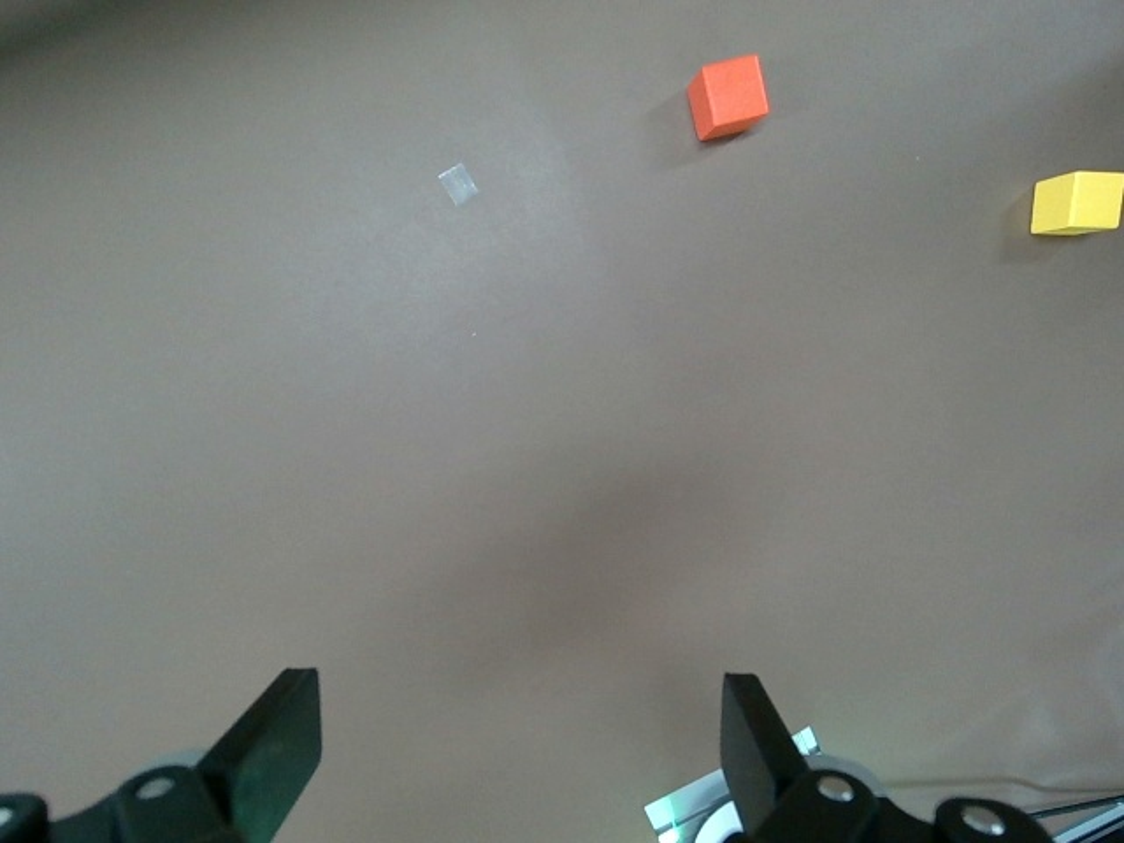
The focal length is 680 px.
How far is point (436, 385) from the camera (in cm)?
62.4
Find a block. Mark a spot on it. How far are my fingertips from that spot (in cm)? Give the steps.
Where the fingertips would meet: pixel (524, 686), depth: about 16.4 cm
Block: pixel (1075, 202), depth: about 61.6 cm
Forward = object depth - fingertip depth = 61.6 - 16.4 = 45.2 cm
Right of the fingertips: about 47.4 cm
Down from the fingertips: about -26.9 cm
Total distance = sqrt(forward^2 + right^2 + down^2) = sqrt(45.2^2 + 47.4^2 + (-26.9)^2) = 70.8 cm
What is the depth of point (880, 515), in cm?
69.1
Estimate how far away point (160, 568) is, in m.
0.623
